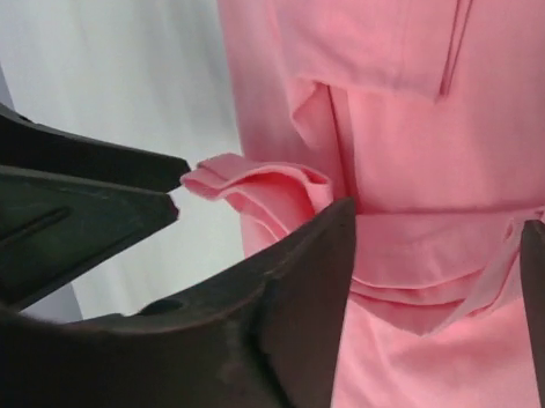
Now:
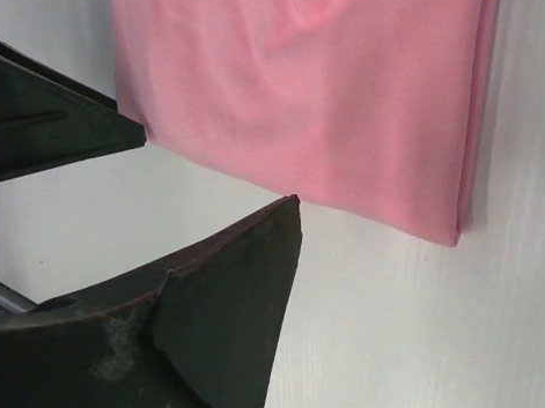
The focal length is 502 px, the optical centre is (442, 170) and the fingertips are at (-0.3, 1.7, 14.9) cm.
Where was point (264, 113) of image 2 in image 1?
[394, 406]
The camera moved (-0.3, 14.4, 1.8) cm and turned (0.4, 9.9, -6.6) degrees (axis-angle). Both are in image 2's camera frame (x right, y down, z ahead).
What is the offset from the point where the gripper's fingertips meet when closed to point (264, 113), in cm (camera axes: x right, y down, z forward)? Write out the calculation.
Same point in image 1: (394, 406)
Lens distortion: small
Without the rotation = (394, 406) rotated by (-0.4, -9.9, 6.6) degrees = (275, 407)
Parallax in y = 407 - 113 = 294 px
Pixels from centre = 407 - 170 = 237 px
Depth = (focal length * move down - pixels from centre * move ahead) / parallax = (502 * 14.4 - 237 * 1.8) / 294 = (7228.8 - 426.6) / 294 = 6802.2 / 294 = 23.1 cm
Right of the camera = (x - centre x) * depth / focal length = (264 - 442) * 23.1 / 502 = -8.2 cm
Down from the camera = (y - centre y) * depth / focal length = (113 - 170) * 23.1 / 502 = -2.6 cm
From the fingertips = (right, down, depth) - fingertips = (-8.2, -2.6, 23.1) - (-0.3, 1.7, 14.9) = (-7.9, -4.3, 8.2) cm
Between the fingers? no
